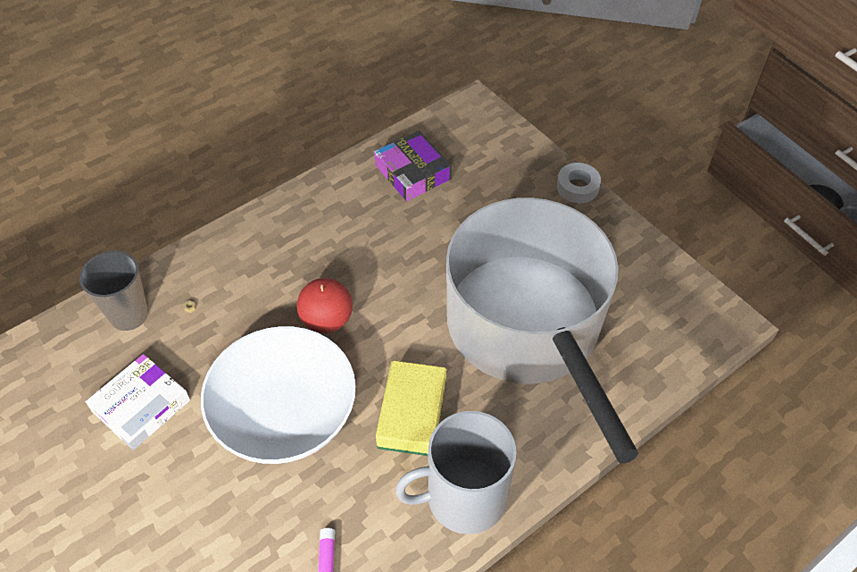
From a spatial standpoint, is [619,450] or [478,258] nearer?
[619,450]

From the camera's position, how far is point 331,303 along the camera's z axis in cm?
105.7

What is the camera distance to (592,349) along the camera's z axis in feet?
3.539

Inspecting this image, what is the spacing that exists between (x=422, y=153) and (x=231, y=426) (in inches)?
18.68

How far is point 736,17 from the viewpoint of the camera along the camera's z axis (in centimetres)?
244.5

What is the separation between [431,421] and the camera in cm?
99.5

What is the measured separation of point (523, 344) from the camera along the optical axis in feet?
3.233

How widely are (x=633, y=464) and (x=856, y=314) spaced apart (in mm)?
623

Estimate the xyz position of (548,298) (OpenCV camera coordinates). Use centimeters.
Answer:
(15.4, 1.6, 112.9)

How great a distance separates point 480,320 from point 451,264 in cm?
11.1

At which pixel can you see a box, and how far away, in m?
(412, 165), 1.230 m

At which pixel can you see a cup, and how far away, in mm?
[112, 280], 1093 mm

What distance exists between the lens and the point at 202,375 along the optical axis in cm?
106.5

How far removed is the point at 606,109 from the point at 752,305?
649mm

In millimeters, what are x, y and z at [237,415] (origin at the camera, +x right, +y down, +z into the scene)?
(-223, 151, 1025)

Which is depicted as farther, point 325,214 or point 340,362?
point 325,214

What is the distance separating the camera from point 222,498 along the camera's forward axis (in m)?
0.973

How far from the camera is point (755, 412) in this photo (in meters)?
1.722

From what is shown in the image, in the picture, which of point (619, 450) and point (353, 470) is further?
point (353, 470)
